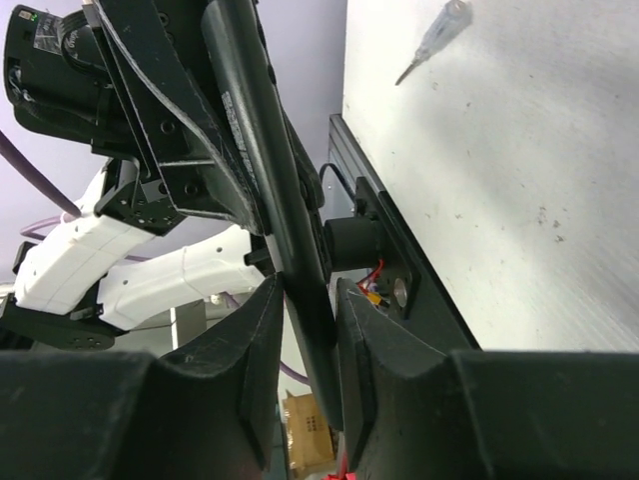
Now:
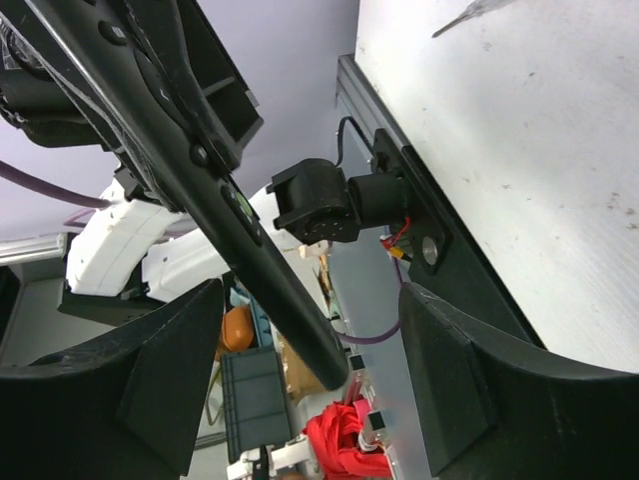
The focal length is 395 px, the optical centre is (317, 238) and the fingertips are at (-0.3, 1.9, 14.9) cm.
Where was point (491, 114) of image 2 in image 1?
[442, 147]
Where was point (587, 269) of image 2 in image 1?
[529, 291]
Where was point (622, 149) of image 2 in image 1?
[542, 162]
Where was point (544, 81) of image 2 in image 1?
[478, 109]
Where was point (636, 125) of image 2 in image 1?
[550, 137]
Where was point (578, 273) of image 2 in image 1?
[522, 297]
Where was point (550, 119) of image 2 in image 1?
[486, 144]
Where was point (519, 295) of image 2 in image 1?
[478, 331]
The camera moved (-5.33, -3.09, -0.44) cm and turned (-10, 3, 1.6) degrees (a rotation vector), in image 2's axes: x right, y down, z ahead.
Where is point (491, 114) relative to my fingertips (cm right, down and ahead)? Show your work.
Same point in image 1: (442, 147)
Lens distortion: small
With the camera's turn undone = (442, 147) rotated by (10, -3, -1.6) degrees = (422, 69)
Shift in x = 422 - 491 = -69 px
Pixels from centre = 422 - 317 = 105 px
Depth = (focal length * move right - pixels from centre * move ahead) / shift = (395 * (-5.33) - 105 * (-0.44)) / (-69) = (-2105.35 - (-46.2)) / (-69) = -2059.15 / (-69) = 29.8 cm
Right of the camera ~ 13.4 cm
Down from the camera ~ -9.5 cm
From the fingertips = (right, down, depth) - fingertips = (13.4, -9.5, 29.8) - (-0.3, 1.9, 14.9) = (13.7, -11.4, 14.9) cm
Between the fingers? no
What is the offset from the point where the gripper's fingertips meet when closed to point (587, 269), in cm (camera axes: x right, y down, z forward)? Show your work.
Same point in image 1: (529, 291)
Lens distortion: small
With the camera's turn undone = (529, 291) rotated by (10, -3, -1.6) degrees = (502, 216)
Shift in x = 502 - 587 = -85 px
Pixels from centre = 502 - 317 = 185 px
Depth = (focal length * move right - pixels from centre * move ahead) / shift = (395 * (-5.33) - 185 * (-0.44)) / (-85) = (-2105.35 - (-81.4)) / (-85) = -2023.95 / (-85) = 23.8 cm
Right of the camera ~ 16.5 cm
Down from the camera ~ 1.9 cm
From the fingertips = (right, down, depth) - fingertips = (16.5, 1.9, 23.8) - (-0.3, 1.9, 14.9) = (16.8, 0.0, 8.9) cm
Between the fingers? no
